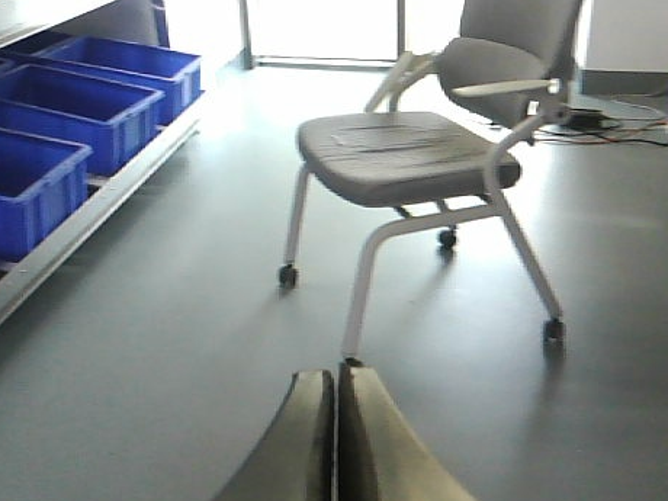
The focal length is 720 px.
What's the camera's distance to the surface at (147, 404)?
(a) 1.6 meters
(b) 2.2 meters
a
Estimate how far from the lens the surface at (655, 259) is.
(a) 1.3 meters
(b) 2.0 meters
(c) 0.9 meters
b
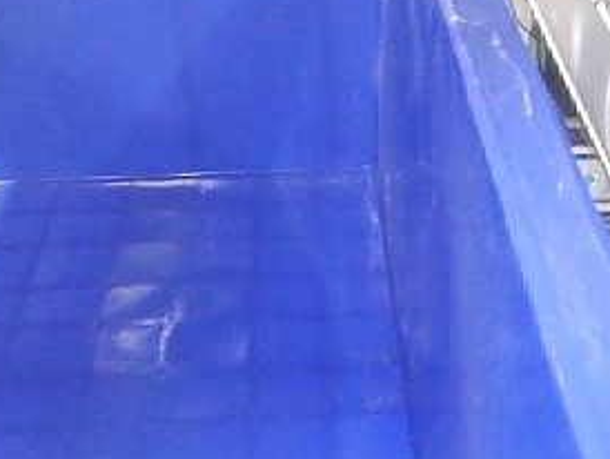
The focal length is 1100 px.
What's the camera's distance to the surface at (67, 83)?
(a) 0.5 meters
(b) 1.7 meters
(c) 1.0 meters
a
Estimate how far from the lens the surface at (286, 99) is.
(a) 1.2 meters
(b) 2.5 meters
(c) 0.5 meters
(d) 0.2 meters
c
